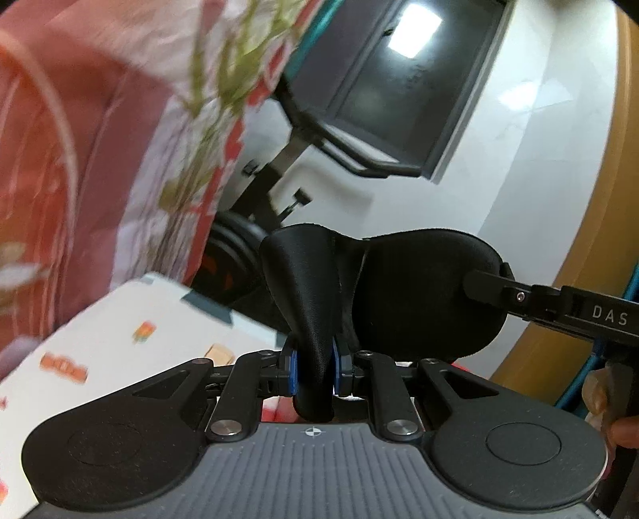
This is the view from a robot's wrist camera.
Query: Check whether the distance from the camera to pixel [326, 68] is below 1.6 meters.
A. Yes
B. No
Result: A
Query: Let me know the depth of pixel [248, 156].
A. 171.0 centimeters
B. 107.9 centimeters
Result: B
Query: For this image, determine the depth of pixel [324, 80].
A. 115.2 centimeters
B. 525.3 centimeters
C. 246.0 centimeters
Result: A
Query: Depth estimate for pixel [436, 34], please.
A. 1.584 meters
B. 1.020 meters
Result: B
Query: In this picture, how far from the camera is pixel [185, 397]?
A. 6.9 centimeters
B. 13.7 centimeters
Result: A
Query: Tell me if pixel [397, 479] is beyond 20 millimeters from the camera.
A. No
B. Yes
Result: B
